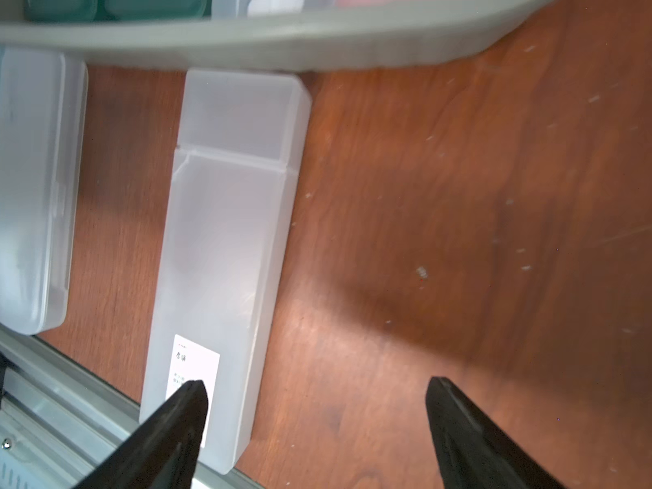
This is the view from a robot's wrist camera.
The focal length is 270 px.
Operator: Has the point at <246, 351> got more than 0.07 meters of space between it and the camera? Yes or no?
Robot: Yes
